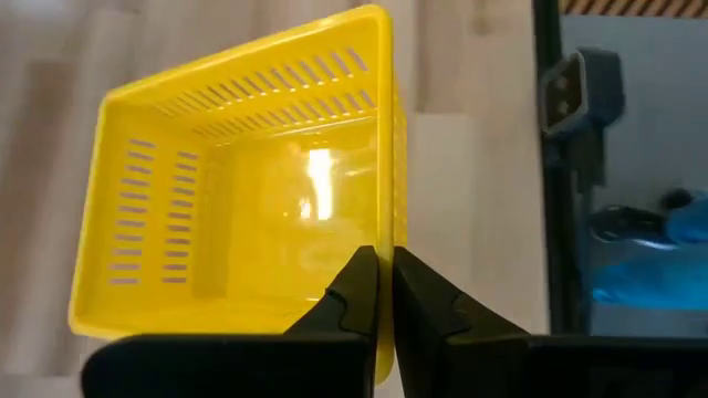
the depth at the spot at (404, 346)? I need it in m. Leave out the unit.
0.083
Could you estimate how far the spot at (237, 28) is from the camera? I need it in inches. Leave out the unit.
11.4
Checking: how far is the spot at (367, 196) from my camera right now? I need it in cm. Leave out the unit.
16.7
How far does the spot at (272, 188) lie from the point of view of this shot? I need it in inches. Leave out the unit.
7.3
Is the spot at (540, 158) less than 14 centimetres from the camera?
No.
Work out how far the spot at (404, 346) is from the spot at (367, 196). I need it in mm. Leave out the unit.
92
